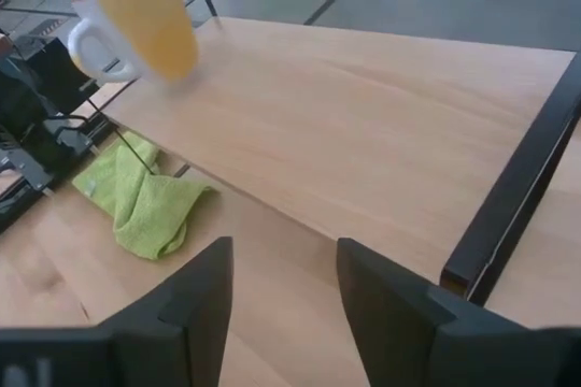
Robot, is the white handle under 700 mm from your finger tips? Yes
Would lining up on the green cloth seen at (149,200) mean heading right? No
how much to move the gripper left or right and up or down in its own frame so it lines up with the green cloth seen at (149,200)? 159 mm to the left / 120 mm down
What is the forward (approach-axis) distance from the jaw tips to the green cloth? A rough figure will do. Approx. 344 mm
